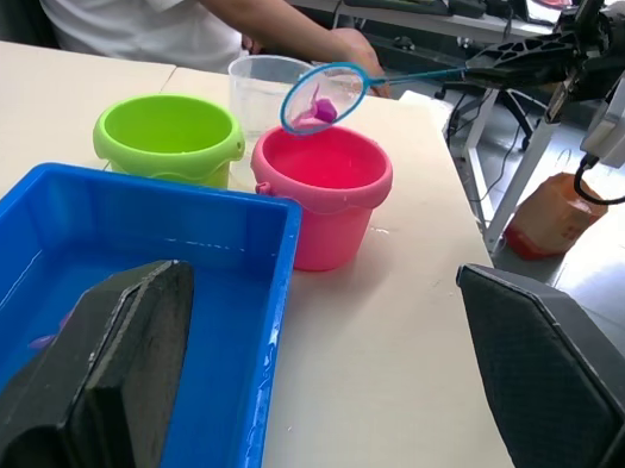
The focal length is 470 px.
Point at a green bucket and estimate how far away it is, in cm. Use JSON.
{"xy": [161, 136], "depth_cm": 42.9}
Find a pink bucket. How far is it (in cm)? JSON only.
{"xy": [335, 172], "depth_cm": 43.4}
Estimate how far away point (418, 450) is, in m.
0.293
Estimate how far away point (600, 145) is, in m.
0.318
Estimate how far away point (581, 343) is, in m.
0.064
